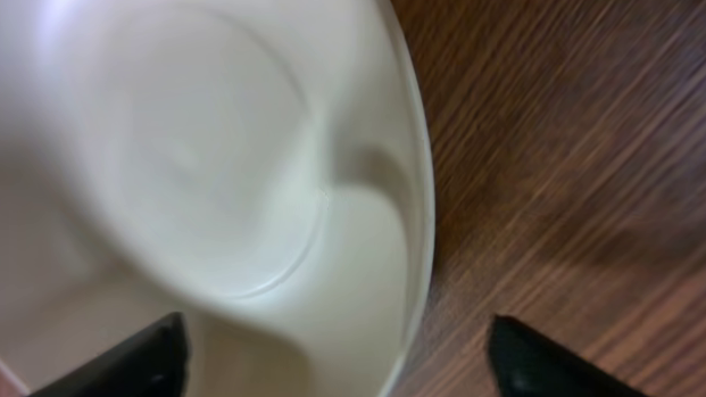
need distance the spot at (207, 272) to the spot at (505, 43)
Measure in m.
0.137 m

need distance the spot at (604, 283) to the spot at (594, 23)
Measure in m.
0.073 m

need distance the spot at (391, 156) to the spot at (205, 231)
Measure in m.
0.083 m

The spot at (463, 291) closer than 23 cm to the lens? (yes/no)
yes

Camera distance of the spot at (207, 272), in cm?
15.4 cm

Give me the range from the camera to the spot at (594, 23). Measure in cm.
9.4 cm

